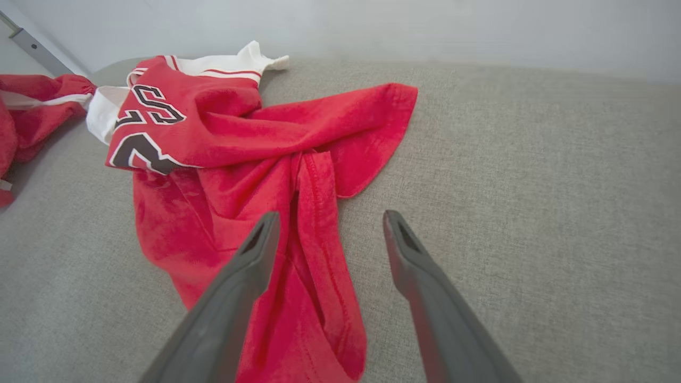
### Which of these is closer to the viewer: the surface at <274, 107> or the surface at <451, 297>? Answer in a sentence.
The surface at <451, 297> sits closer.

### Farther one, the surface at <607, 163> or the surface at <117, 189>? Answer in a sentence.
The surface at <117, 189>, it's more distant.

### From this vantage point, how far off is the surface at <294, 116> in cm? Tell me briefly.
Maybe 20.9 centimetres.

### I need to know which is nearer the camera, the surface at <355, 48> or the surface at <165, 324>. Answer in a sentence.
The closer one is the surface at <165, 324>.

